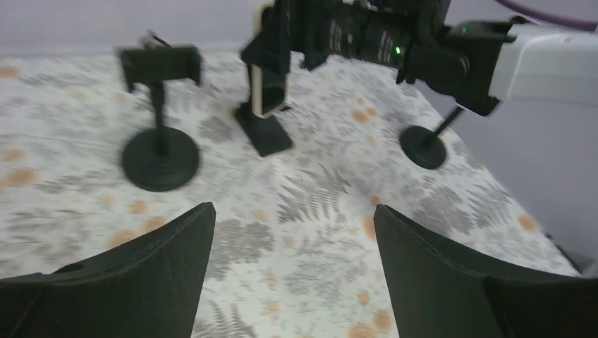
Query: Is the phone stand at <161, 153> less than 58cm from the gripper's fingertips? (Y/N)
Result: Y
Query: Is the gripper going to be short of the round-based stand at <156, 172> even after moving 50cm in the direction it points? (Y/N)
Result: N
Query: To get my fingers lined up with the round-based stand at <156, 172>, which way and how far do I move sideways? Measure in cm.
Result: left: 20.1cm
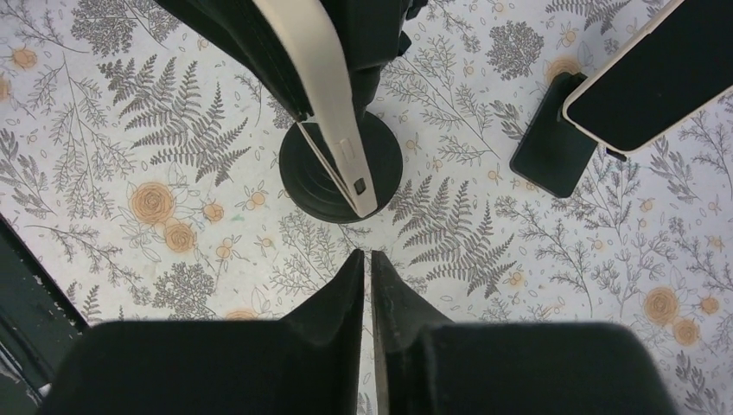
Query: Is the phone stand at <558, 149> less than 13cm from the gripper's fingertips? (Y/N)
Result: N
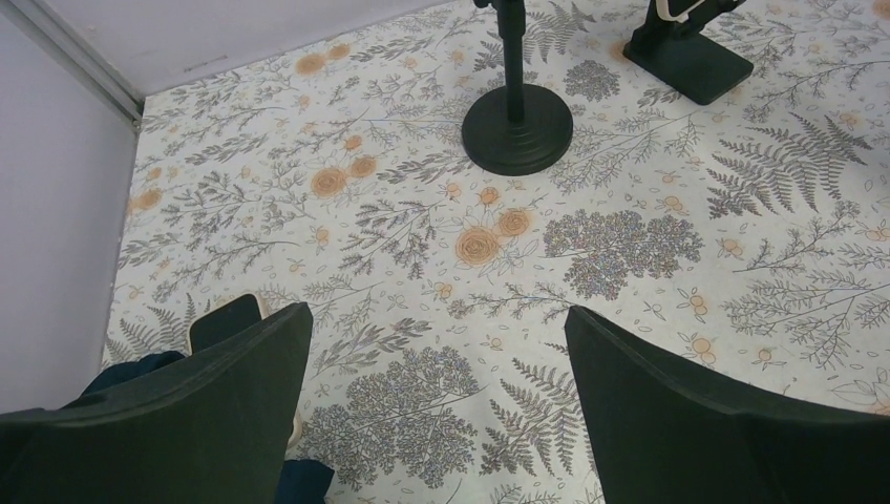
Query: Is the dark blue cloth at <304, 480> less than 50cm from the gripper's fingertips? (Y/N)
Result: Y
